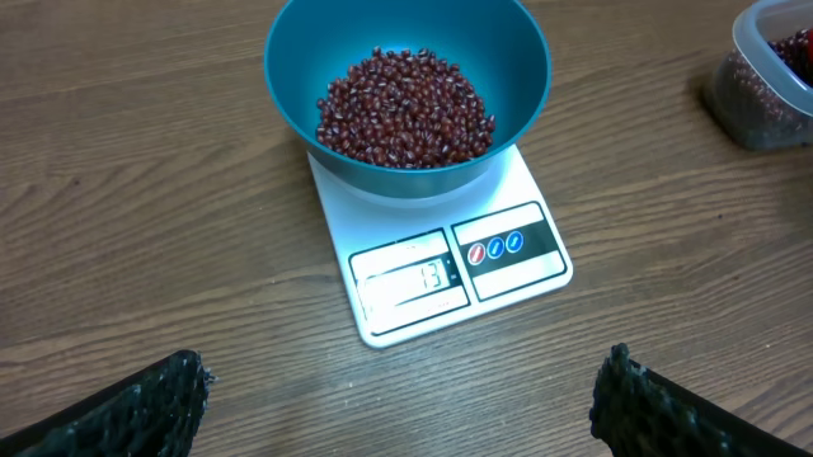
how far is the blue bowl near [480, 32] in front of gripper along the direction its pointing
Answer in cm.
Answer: around 25.2 cm
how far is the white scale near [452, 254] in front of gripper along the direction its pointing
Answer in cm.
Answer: around 17.2 cm
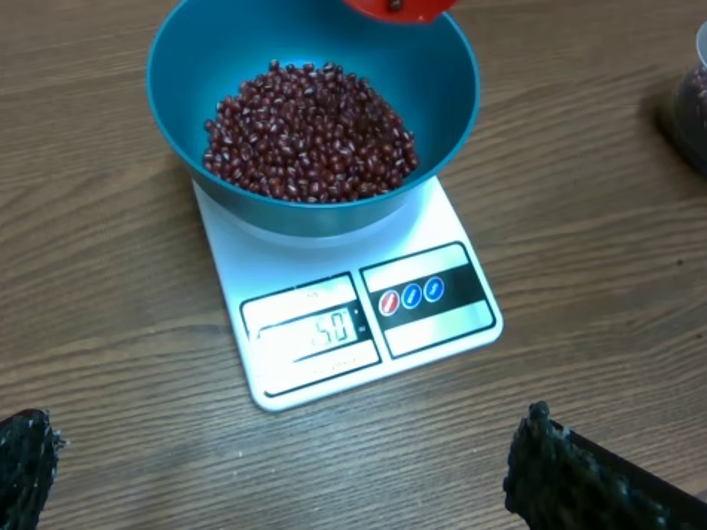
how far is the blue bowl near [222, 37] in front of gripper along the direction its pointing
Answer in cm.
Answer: around 24.8 cm
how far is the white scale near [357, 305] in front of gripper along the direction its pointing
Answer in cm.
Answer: around 17.0 cm
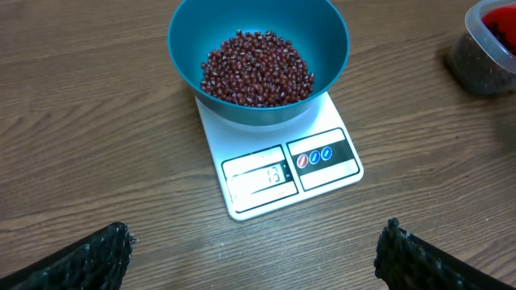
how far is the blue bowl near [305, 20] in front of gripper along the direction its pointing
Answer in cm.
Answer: around 25.2 cm
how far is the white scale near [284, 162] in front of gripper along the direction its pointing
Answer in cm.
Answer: around 17.1 cm
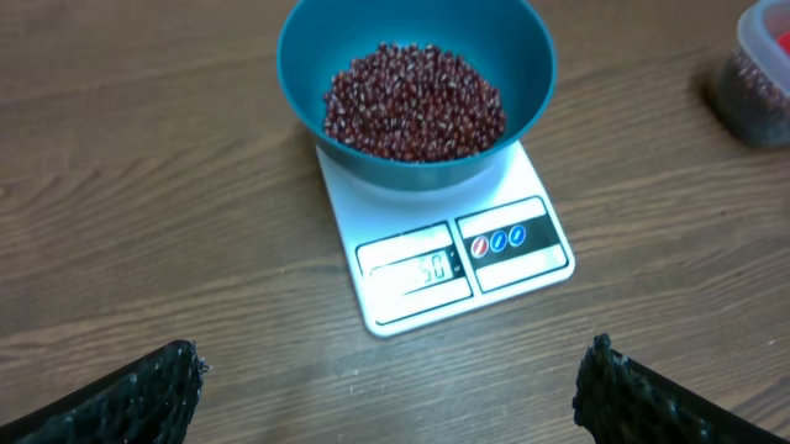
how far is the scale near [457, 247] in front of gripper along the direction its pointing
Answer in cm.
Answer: around 17.2 cm
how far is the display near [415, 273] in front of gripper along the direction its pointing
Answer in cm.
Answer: around 15.8 cm
